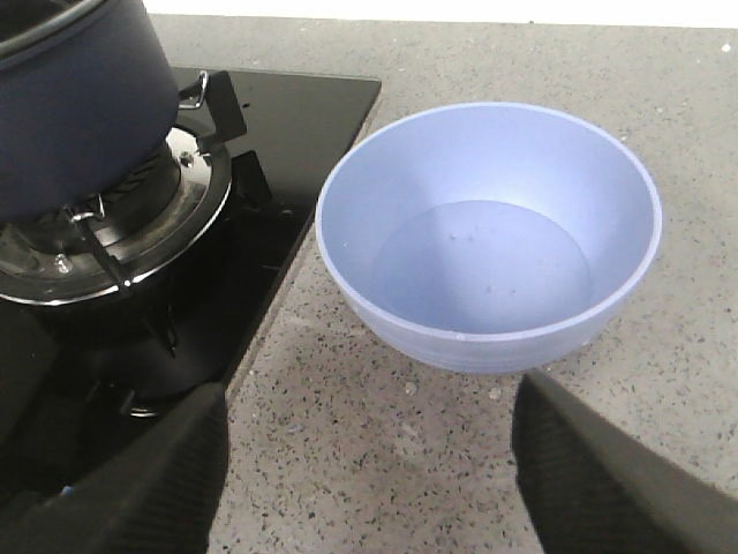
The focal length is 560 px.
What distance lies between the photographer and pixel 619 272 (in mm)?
240

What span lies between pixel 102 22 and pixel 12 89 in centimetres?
5.0

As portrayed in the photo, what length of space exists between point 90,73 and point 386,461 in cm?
22.6

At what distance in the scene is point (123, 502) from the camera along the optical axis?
72mm

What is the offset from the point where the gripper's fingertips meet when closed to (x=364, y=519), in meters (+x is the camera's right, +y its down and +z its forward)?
(-0.004, 0.076, 0.124)

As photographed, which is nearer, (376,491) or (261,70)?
(376,491)

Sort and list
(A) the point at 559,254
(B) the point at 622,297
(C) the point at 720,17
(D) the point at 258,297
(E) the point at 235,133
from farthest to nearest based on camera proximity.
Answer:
(C) the point at 720,17 → (E) the point at 235,133 → (D) the point at 258,297 → (A) the point at 559,254 → (B) the point at 622,297

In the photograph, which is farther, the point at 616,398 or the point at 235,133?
the point at 235,133

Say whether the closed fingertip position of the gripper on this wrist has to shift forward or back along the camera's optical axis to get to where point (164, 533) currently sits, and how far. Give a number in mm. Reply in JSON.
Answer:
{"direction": "back", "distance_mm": 37}

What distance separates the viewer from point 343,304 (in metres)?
0.317

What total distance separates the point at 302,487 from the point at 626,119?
316mm

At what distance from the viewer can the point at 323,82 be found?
0.463 metres

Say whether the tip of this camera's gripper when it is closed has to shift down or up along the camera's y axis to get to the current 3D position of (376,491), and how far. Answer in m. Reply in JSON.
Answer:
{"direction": "down", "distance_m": 0.067}

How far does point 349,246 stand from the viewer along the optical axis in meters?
0.284

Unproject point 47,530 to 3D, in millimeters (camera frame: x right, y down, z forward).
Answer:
(-38, 31, 66)

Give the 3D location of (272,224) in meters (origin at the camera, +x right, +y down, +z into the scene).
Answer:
(-0.065, -0.026, 0.361)

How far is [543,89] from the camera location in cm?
42.5

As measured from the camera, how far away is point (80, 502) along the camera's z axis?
73mm

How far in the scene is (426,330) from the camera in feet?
0.692

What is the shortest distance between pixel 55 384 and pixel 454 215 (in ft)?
0.769

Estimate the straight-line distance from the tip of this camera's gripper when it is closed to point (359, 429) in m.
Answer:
0.157

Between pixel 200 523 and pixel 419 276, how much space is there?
0.222 meters

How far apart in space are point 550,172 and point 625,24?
266mm

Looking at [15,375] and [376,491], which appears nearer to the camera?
[376,491]

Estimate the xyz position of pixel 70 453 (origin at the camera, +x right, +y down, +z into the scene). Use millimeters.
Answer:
(-145, 90, 273)

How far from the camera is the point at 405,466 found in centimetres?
25.3

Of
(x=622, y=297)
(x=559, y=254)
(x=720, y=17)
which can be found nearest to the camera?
(x=622, y=297)
